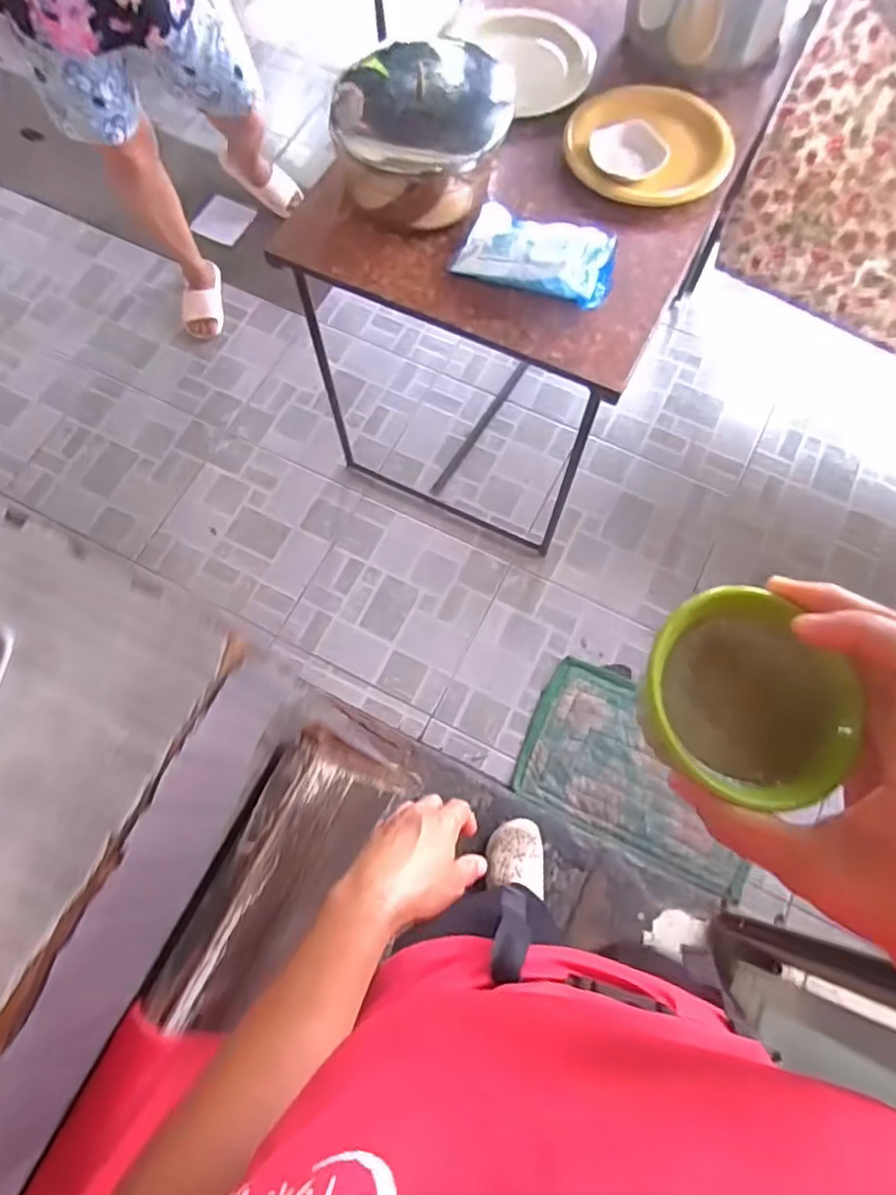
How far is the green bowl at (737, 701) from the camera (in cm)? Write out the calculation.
Edges: (750, 586), (751, 811)
Real span: about 9.5 cm
Span in the image = sqrt((751 - 750)^2 + (811 - 586)^2) = 225 px
Focal length: about 650 px
Depth = focal length * real span / span in the image = 650 * 9.5 / 225 = 27.4 cm
